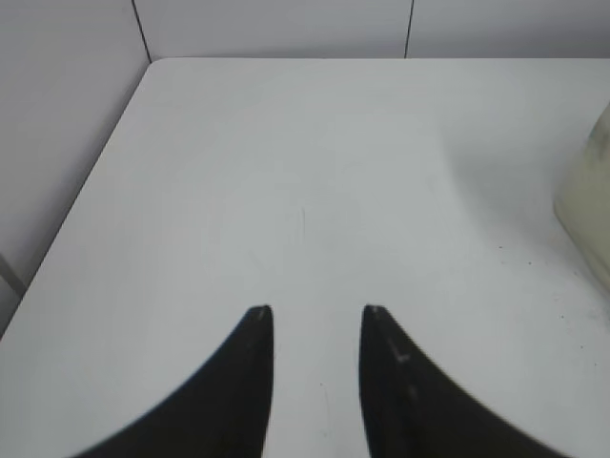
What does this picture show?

It shows a gripper's two dark fingers over a nearly empty white surface, with part of a pale object at the right edge.

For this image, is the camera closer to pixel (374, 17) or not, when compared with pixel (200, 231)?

No.

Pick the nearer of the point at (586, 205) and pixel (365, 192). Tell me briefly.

The point at (586, 205), I think.

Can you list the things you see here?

Two dark gripper fingers, a white surface, a pale object partly in view

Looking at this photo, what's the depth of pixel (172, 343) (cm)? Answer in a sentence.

That's 39.1 cm.

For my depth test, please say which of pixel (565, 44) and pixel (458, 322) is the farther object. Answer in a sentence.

Pixel (565, 44) lies farther out.

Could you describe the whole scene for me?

A mostly bare, white surface fills the view, with grey panels along its far and left sides. Two blurry dark gripper fingers reach in from the bottom. At the right edge, a pale, slightly greenish or beige object is partly cut off and casts a soft shadow.

